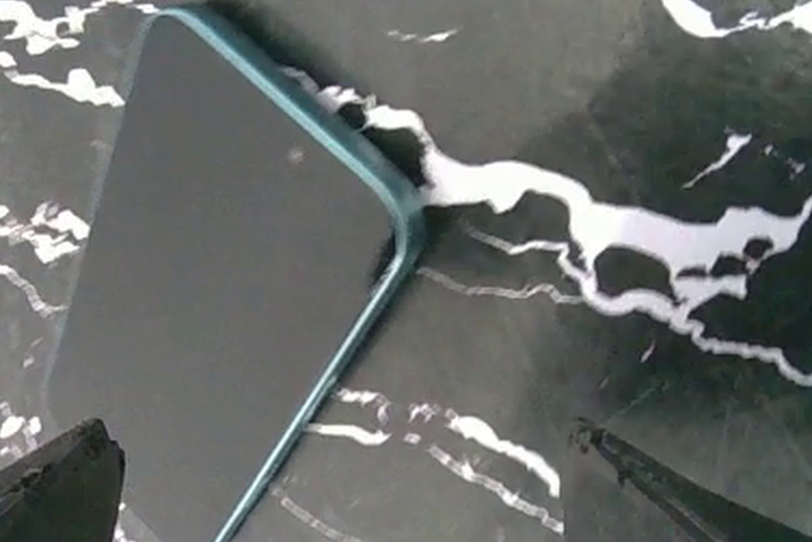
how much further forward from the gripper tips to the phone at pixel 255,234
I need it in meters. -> 0.052 meters
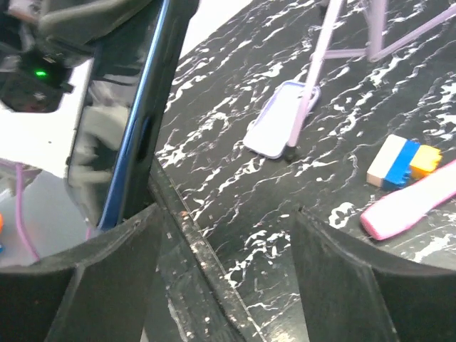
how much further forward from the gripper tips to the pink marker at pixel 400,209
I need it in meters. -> 0.095 meters
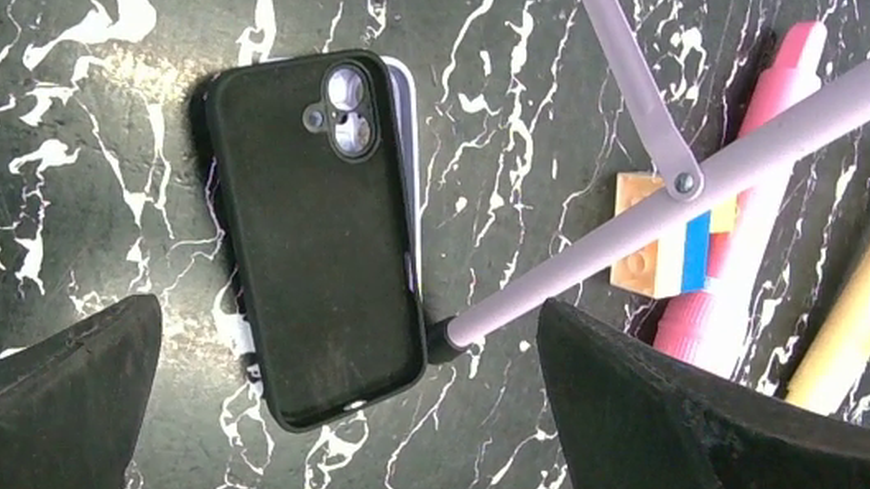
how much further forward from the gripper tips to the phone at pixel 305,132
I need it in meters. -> 0.114 meters
